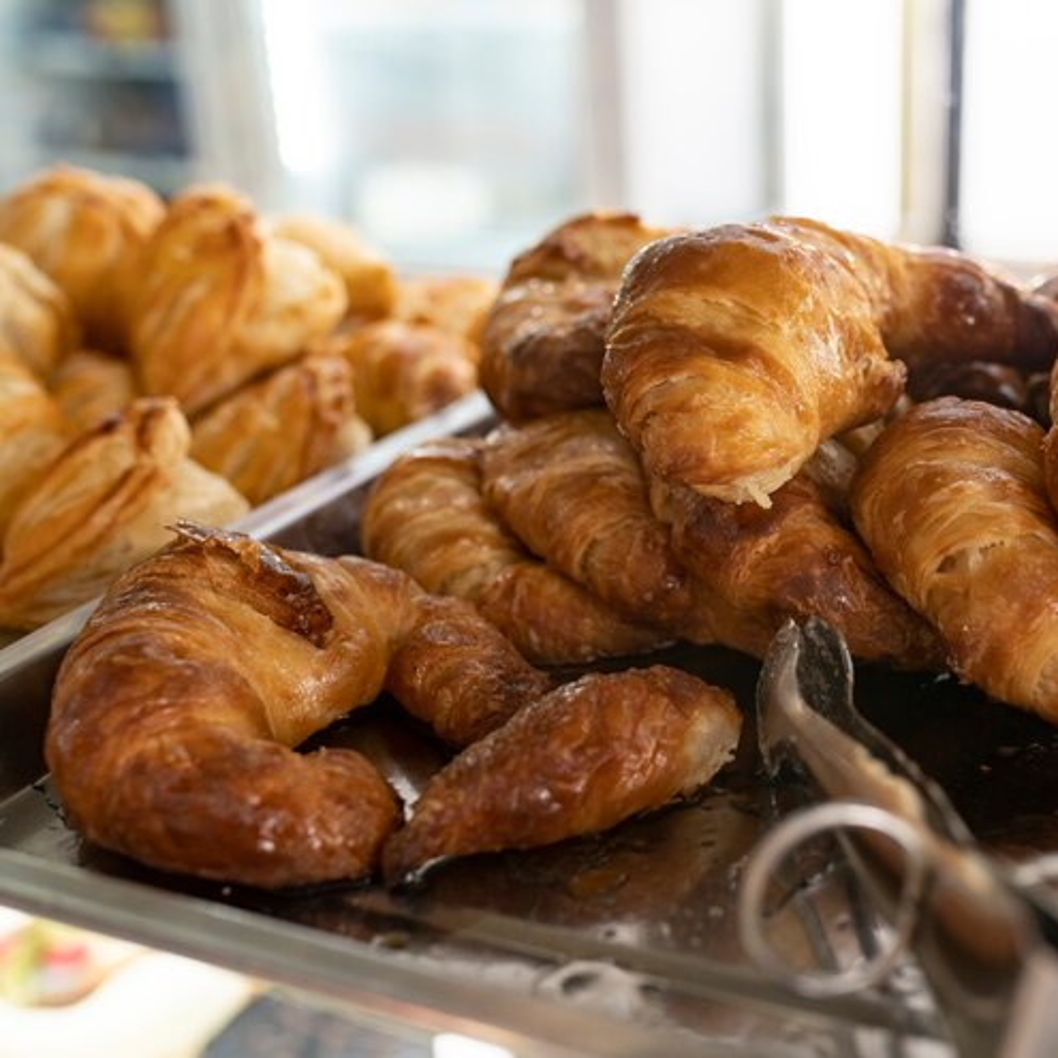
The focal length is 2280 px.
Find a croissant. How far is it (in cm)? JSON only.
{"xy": [791, 343], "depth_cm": 63.7}
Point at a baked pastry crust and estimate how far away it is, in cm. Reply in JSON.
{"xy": [1031, 590], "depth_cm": 61.4}
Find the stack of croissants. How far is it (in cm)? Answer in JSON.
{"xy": [674, 526], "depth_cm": 67.5}
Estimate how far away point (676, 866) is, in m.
0.592
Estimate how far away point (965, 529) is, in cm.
62.3
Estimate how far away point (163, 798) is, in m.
0.576
